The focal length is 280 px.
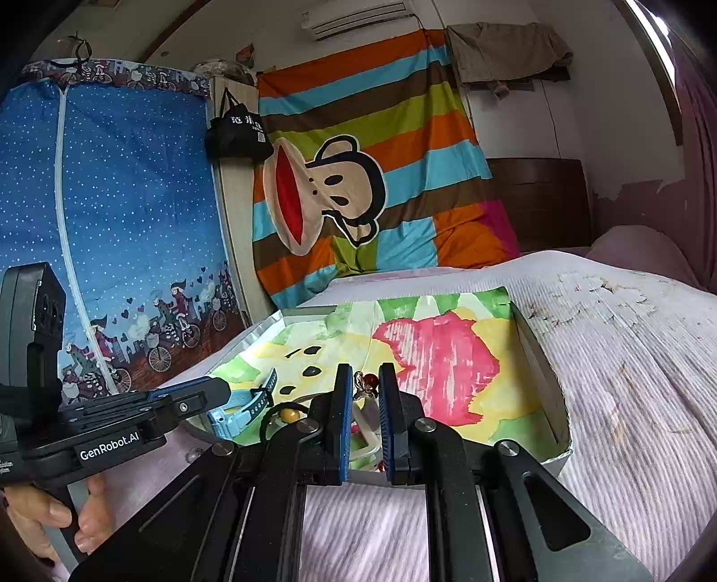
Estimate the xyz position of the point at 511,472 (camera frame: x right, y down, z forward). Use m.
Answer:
(0.038, 0.043, 0.052)

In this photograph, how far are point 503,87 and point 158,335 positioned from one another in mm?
1999

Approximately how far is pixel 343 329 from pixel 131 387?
801mm

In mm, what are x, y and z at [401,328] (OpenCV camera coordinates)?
(52, 34, 345)

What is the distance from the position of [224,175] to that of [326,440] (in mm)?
1430

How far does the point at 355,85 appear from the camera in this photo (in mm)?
1272

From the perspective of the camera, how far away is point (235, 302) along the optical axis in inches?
48.82

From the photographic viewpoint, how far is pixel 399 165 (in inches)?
52.17

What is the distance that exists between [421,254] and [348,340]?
883 millimetres

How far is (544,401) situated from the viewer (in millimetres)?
183

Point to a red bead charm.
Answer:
[368, 381]

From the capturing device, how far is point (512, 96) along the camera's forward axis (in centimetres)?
109.3

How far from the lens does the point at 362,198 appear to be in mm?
1380

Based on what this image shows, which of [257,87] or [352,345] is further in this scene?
[257,87]

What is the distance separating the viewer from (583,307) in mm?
259

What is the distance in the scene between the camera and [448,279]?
1.457ft

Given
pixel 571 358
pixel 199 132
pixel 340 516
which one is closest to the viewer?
pixel 340 516

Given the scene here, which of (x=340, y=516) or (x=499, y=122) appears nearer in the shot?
(x=340, y=516)
